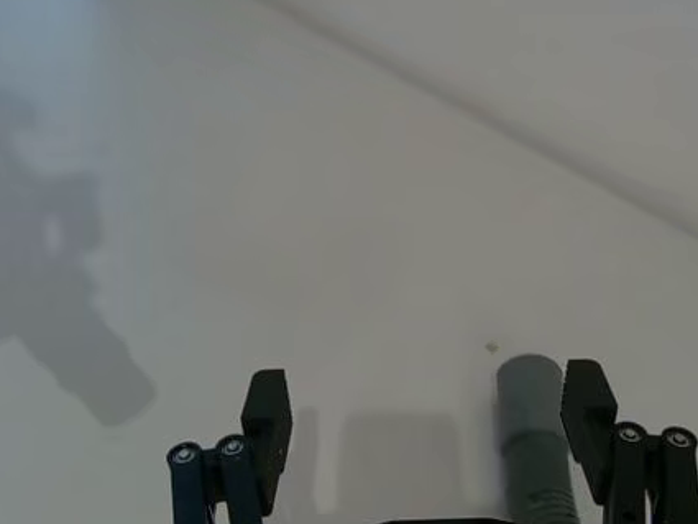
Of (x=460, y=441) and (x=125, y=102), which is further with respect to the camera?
(x=125, y=102)

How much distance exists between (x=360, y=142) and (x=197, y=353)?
175mm

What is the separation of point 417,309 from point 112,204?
0.173 m

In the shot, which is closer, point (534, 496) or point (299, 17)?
point (534, 496)

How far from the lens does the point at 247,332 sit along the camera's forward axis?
0.294m

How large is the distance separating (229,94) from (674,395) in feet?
1.048

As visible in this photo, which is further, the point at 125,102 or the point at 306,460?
the point at 125,102

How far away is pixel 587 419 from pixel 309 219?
216 mm

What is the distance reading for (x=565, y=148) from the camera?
0.406 meters

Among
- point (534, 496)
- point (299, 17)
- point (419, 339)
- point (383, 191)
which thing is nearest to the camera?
point (534, 496)

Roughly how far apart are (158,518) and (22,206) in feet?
0.648

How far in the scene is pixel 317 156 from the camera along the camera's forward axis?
0.387m

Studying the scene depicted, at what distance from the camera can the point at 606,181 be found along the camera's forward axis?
395mm

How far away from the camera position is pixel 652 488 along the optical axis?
0.136 m

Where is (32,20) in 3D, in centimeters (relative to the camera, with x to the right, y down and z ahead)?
(-22.9, -17.5, 49.8)

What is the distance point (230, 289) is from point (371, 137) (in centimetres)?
14.6

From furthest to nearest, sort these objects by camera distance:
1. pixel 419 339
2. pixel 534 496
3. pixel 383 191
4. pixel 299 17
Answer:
pixel 299 17
pixel 383 191
pixel 419 339
pixel 534 496

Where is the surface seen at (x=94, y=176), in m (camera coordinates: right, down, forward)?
(-0.139, -0.047, 0.371)

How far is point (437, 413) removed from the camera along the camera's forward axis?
26.7cm

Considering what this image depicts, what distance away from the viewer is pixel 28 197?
1.173 feet

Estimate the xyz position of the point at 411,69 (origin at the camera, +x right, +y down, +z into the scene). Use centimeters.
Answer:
(4.6, -13.8, 47.1)

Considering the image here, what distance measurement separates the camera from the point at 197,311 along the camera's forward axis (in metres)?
0.302

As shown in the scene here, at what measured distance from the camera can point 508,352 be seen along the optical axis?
0.945 feet
